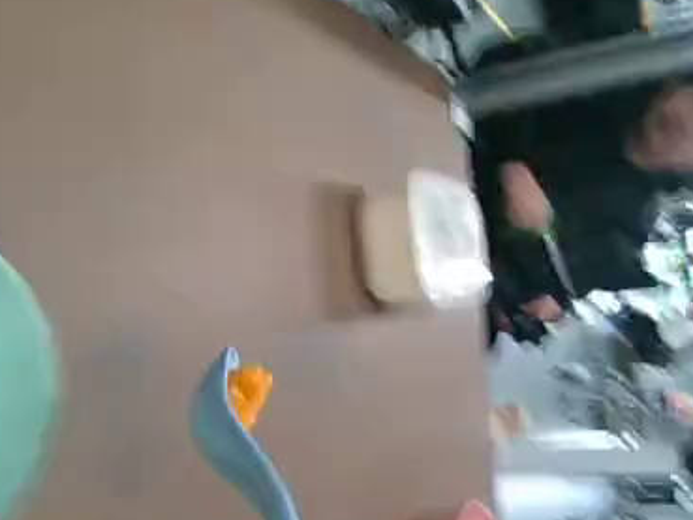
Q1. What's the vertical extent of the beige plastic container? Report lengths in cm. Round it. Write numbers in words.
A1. Six centimetres.

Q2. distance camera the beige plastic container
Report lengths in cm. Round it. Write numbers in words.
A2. Sixty-four centimetres.

